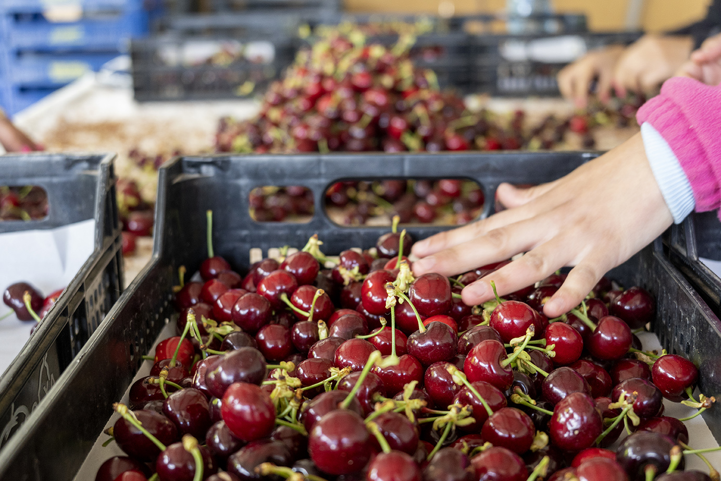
Camera-wise, the cherry near [339, 443] or pixel [587, 315], which is closer?
=> The cherry near [339, 443]
Please report the distance between the lens and pixel [637, 312]. [mm] Roughly is fine.
=> 520 millimetres
distance from pixel [637, 312] to the cherry near [339, 443] in mm? Roughly is fine.
=> 233 millimetres
Say the depth of the blue striped cuff near [668, 174]. [mm] Roughly is fine.
=> 511 millimetres
280 millimetres — is pixel [610, 243] closer than that to the camera? Yes or no?
=> No
Distance of pixel [328, 230] from the lens in mm? Roughly is fine.
=> 610 millimetres
